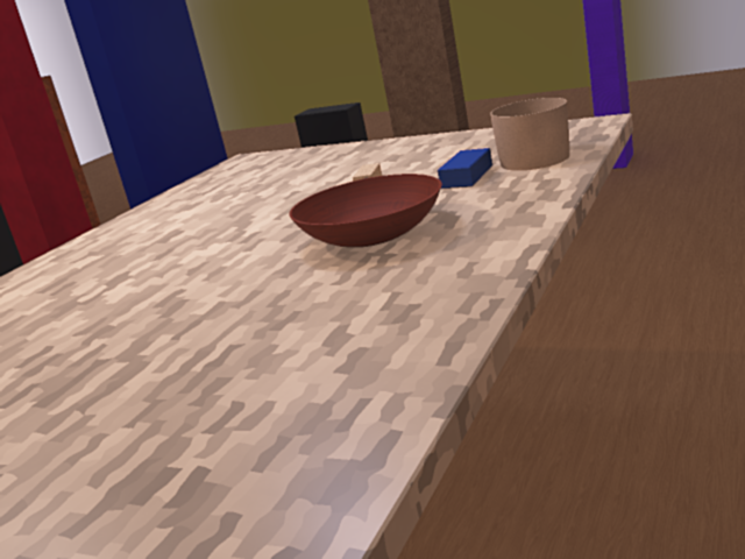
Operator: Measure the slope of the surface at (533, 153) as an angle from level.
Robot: 86°
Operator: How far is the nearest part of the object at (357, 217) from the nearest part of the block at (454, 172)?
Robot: 7.9 cm
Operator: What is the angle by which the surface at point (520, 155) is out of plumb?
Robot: 4°
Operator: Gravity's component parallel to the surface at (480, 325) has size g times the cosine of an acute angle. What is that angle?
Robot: 90°
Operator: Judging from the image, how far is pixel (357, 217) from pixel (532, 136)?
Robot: 25.8 cm
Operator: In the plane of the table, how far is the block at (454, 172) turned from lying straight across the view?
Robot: 65°
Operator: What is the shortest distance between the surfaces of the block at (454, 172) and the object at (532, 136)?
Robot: 0.8 cm
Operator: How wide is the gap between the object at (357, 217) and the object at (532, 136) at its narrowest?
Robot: 16.0 cm
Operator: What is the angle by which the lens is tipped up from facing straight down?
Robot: 69°
